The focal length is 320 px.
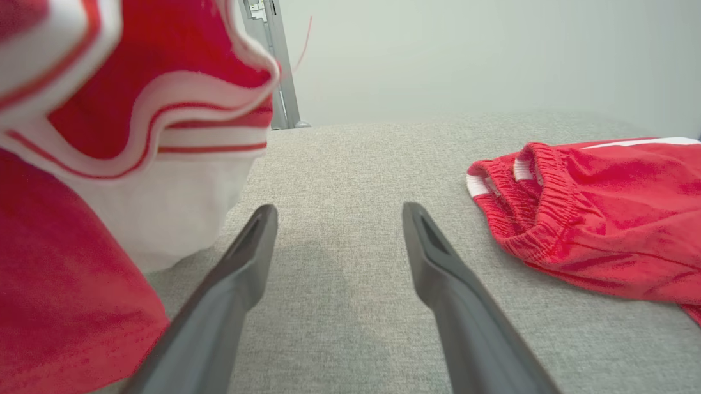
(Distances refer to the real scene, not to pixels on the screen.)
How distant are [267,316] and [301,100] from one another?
0.535 m

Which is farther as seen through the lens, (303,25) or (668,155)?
(303,25)

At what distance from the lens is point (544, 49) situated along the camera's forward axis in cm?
60.6

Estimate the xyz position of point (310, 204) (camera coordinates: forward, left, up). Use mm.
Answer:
(257, 33, -6)

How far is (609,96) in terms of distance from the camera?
2.211ft

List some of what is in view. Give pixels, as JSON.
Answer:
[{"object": "garment", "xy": [15, 247]}]

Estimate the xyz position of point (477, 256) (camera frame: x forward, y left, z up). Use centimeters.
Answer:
(21.1, -8.2, -3.8)

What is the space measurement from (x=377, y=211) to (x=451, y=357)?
0.175 meters

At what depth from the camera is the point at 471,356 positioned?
2.59 inches

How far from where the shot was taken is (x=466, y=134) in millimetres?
342

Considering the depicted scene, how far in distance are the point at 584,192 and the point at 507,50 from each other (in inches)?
19.86

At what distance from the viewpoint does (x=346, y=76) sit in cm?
61.7

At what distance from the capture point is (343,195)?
0.265m

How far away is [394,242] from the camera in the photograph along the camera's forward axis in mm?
221

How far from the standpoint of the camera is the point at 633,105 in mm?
691

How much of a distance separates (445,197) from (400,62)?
1.427 feet

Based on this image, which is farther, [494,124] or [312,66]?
[312,66]

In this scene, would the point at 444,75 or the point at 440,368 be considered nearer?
the point at 440,368
